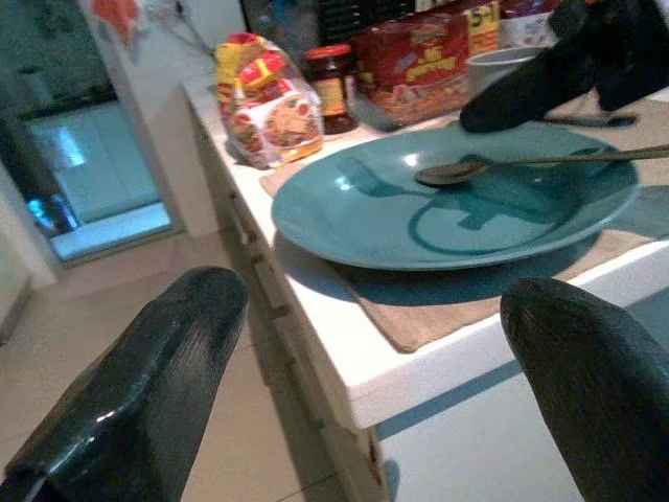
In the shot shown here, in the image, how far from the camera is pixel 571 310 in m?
0.08

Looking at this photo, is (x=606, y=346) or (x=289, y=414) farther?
(x=289, y=414)

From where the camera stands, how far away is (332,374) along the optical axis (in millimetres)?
208

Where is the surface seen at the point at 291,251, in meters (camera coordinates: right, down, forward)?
(-0.032, 0.000, 0.296)

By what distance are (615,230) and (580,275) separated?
51 mm

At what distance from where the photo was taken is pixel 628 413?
60 millimetres

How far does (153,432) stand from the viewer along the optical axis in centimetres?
6.2

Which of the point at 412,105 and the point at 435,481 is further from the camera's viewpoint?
the point at 412,105

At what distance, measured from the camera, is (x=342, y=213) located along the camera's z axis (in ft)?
1.01

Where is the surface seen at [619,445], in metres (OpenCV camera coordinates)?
(0.041, 0.028, 0.062)

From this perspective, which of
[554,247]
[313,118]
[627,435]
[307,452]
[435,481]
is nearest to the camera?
[627,435]

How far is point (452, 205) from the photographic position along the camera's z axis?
300mm

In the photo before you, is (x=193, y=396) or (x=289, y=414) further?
(x=289, y=414)

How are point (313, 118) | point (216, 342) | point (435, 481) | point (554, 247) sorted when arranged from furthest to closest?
point (313, 118)
point (435, 481)
point (554, 247)
point (216, 342)

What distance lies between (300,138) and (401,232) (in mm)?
233

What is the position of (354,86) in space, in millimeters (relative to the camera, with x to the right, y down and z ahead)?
(22, -205, 530)

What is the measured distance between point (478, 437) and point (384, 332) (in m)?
0.13

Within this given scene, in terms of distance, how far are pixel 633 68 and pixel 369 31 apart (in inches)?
13.71

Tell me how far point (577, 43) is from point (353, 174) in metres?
0.18

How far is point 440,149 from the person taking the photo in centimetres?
35.5

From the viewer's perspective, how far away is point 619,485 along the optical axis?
2.47 inches

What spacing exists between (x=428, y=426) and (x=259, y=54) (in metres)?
0.39

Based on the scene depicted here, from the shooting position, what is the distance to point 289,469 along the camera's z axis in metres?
0.91
